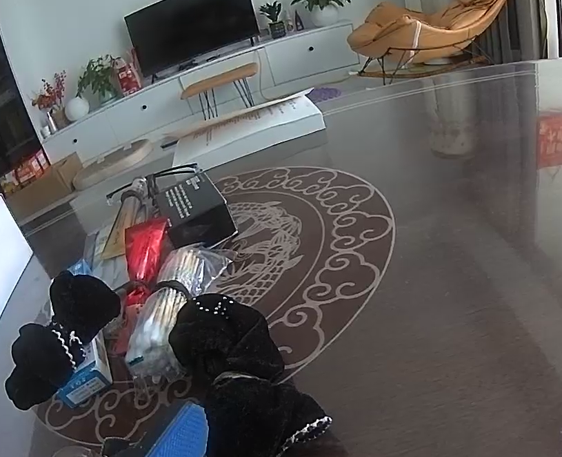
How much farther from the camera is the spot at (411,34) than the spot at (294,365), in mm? Estimated 1538 mm.
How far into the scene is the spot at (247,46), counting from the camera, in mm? About 2806 mm.
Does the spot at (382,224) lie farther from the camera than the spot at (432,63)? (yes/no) No.
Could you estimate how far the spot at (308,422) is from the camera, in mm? The spot at (308,422) sits about 170 mm away.
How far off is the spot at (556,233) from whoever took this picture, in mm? The camera is 247 mm from the spot at (556,233).
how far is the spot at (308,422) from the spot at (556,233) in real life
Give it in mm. Just about 211 mm.
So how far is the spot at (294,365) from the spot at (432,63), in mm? Just about 2592 mm.
